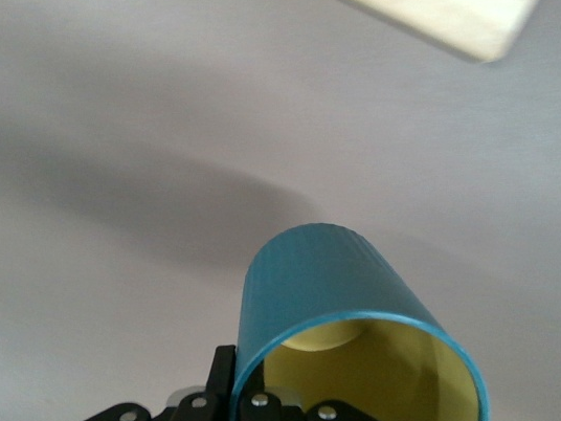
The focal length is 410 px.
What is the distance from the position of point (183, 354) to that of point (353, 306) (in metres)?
0.26

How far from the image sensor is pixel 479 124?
27.3 centimetres

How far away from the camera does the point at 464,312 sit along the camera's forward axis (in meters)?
0.31

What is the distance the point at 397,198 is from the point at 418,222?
0.078 feet

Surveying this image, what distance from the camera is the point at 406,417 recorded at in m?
0.16

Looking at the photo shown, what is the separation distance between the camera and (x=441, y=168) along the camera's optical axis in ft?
0.93

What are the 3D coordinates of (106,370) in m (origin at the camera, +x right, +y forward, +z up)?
(-0.154, 0.348, -0.141)

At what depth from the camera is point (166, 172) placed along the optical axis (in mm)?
293

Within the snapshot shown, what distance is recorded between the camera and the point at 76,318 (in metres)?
0.34

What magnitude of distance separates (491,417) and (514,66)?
0.900 ft

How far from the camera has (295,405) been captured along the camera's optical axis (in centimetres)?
12.2

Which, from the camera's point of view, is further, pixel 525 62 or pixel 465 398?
pixel 525 62

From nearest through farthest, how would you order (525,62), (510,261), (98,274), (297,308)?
(297,308)
(525,62)
(510,261)
(98,274)

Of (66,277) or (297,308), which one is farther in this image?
(66,277)

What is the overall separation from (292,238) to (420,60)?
157 mm

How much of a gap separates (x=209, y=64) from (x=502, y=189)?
217mm

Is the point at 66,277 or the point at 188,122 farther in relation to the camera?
the point at 66,277

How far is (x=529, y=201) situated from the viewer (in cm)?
28.5

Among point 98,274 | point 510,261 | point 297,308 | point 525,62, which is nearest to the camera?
point 297,308

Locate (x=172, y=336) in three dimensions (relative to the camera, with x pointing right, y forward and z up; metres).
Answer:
(-0.091, 0.334, -0.106)

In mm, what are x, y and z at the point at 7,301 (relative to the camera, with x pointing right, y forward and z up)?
(-235, 336, -78)

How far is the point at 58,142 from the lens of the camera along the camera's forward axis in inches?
11.52
